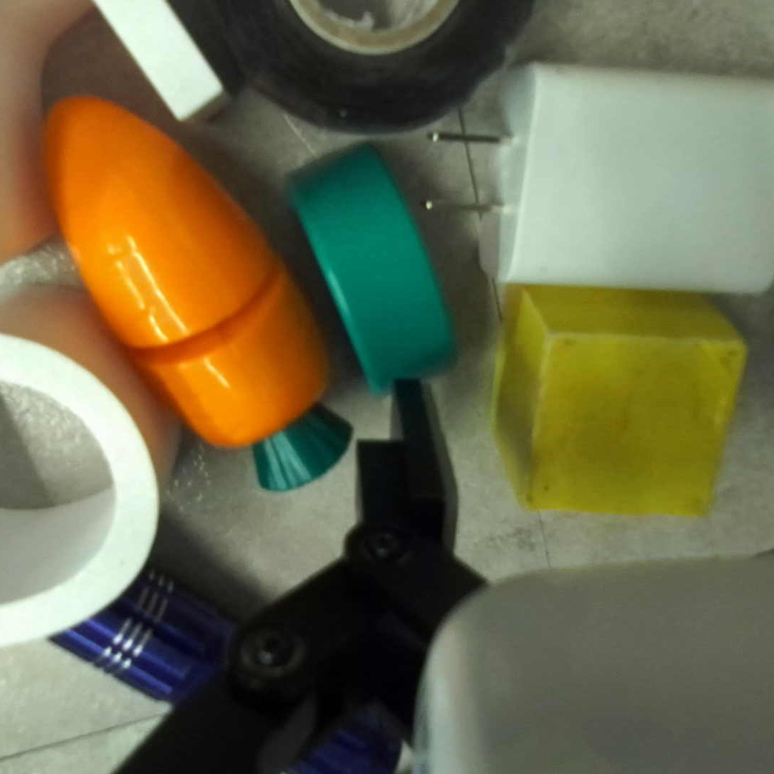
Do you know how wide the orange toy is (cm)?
3.1 cm

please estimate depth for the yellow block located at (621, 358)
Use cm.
14.7 cm

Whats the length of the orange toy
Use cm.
7.0 cm

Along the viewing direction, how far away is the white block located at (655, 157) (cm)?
13.9 cm

